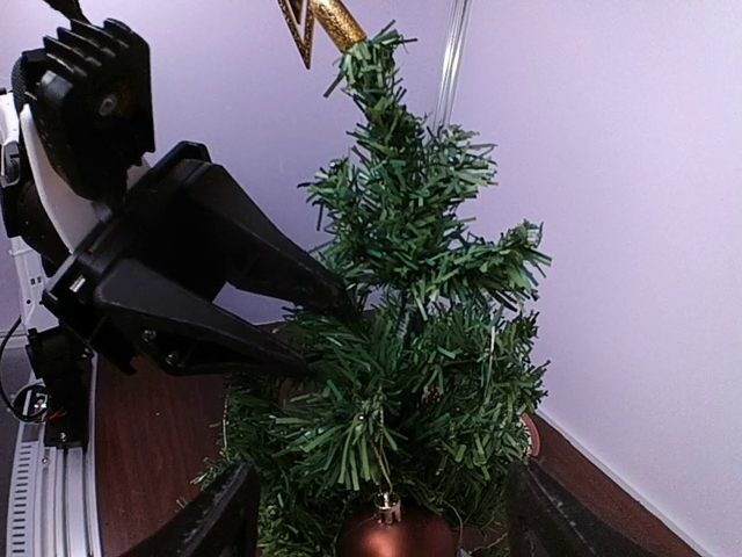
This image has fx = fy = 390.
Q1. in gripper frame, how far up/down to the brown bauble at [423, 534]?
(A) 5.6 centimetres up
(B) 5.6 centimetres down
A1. (B)

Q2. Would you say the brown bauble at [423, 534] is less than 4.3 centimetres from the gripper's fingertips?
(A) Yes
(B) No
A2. (B)

